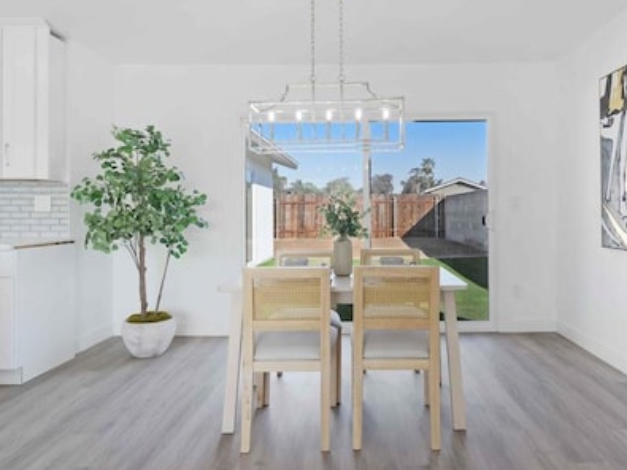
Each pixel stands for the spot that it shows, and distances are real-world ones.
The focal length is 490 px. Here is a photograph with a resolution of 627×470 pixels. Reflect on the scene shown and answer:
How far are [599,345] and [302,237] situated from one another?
2718 mm

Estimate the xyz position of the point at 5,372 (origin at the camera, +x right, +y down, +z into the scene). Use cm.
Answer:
(-205, 92, 359)

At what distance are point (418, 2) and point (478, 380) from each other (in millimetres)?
2591

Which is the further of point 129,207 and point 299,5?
point 129,207

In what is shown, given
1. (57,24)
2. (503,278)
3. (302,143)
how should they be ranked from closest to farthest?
(302,143) < (57,24) < (503,278)

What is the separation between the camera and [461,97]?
447cm

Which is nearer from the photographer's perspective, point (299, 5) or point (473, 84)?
point (299, 5)

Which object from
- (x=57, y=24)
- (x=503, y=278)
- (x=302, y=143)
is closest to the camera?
(x=302, y=143)

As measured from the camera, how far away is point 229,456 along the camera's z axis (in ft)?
7.98

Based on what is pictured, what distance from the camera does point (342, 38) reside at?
3.77 meters

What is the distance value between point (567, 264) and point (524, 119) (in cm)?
140

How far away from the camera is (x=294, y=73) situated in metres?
4.57

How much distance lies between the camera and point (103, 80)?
458cm

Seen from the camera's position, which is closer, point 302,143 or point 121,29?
point 302,143

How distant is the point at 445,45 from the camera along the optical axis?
3.93m

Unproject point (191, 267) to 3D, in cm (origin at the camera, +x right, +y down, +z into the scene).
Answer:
(-113, 30, 476)

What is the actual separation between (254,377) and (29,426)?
49.8 inches

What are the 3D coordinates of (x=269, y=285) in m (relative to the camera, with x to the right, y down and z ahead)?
(-0.21, 0.24, 2.48)

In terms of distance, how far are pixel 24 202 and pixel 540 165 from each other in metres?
4.49

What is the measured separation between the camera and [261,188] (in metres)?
4.81

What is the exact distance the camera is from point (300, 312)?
2528 mm

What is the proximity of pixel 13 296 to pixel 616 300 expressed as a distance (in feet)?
13.8

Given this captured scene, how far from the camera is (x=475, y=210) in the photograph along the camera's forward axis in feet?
14.9
